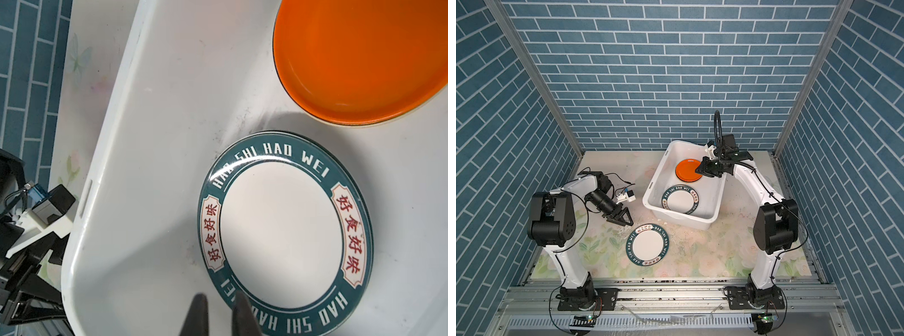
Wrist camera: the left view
how much further forward from the fingertips to the orange plate seen at (x=383, y=13)
(in cm)

18.0

Tool frame: the orange plate seen at (x=383, y=13)'s up/down offset from the tool axis? (in cm)

7.1 up

Need the left-right offset of the orange plate seen at (x=383, y=13) wrt the fingertips. (in cm)

13.5 right

